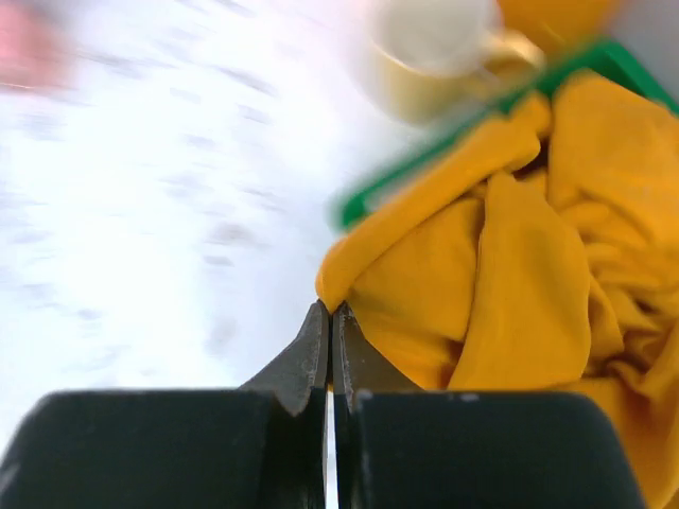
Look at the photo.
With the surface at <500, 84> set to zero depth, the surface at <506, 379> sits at -13.3 centimetres.
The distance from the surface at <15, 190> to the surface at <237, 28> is 27.2 centimetres.
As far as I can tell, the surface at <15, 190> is 40.7 centimetres from the camera.
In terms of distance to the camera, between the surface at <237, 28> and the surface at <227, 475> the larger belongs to the surface at <237, 28>.
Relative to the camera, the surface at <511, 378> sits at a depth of 17.8 centimetres.
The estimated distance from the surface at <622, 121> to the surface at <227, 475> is 25.9 centimetres.
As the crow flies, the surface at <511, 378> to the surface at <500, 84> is 23.0 centimetres.
